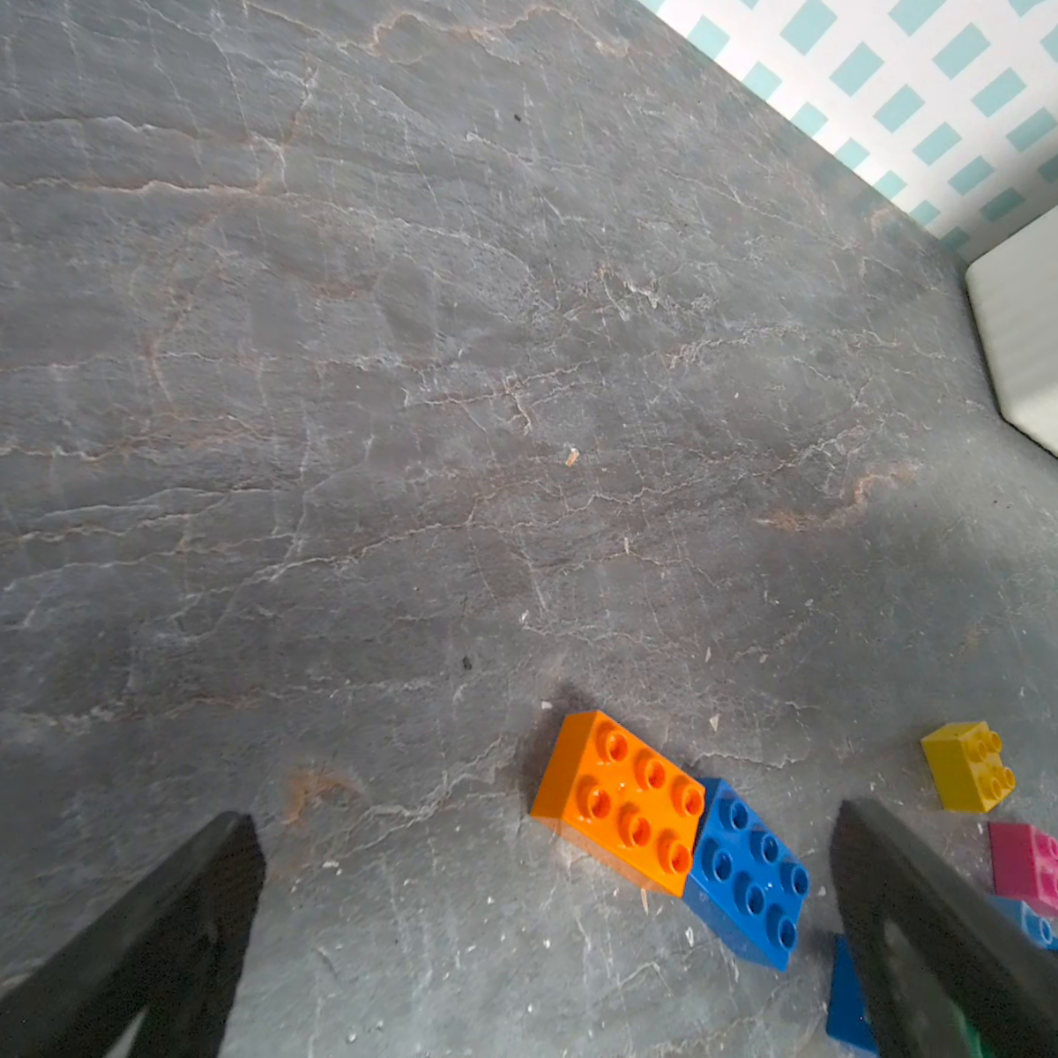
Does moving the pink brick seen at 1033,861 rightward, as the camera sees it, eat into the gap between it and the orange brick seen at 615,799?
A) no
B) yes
A) no
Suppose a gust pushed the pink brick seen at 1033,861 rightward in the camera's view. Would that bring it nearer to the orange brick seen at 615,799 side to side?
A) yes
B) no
B) no
